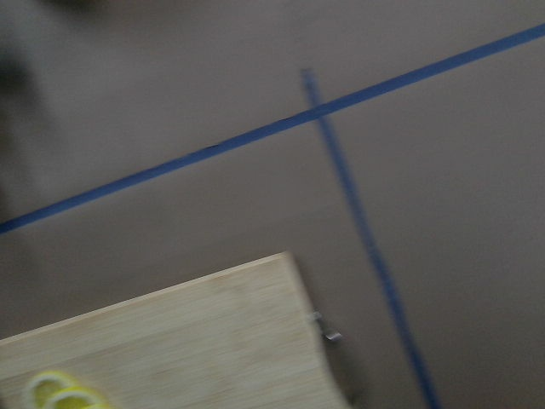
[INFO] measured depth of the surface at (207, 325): 38.1cm
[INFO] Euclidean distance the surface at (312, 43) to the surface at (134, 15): 17.0cm
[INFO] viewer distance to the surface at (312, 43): 36.0cm
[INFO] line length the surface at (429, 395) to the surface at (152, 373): 26.9cm
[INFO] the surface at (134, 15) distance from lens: 37.4cm
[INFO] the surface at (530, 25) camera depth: 33.9cm
